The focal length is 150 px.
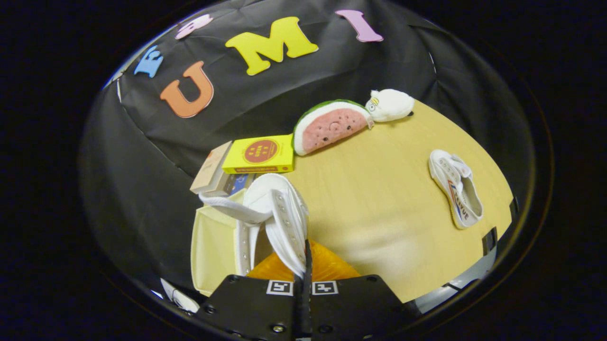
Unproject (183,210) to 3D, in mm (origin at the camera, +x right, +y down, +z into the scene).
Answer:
(-783, 273, 685)

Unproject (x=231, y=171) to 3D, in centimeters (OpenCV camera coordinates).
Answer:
(-28.9, -0.6, 52.4)

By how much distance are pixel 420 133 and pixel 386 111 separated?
6.01 inches

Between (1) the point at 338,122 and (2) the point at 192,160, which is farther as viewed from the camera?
(2) the point at 192,160

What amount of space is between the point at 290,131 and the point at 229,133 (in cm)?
34.2

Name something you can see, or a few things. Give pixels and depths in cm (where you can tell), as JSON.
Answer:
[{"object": "cream fabric storage box", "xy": [211, 246], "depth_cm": 29.1}, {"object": "white canvas shoe", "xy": [277, 215]}, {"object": "flat white lace", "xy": [232, 208]}, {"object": "wooden table", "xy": [379, 203], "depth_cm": 33.8}, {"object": "yellow book", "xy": [258, 154], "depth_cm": 53.5}, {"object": "watermelon-slice plush toy", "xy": [329, 125], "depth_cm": 46.7}]

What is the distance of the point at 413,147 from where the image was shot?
389 mm

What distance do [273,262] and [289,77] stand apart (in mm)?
751

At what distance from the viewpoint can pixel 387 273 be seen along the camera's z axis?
0.22 metres

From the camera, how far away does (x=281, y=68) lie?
1.727 feet

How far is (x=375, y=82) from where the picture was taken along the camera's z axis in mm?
615

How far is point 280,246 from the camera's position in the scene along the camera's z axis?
0.347 ft

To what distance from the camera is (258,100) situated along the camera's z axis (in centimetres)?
62.9

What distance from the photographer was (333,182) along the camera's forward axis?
439mm

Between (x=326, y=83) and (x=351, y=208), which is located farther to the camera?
(x=326, y=83)

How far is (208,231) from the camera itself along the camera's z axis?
0.31m

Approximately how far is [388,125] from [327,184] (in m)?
0.35
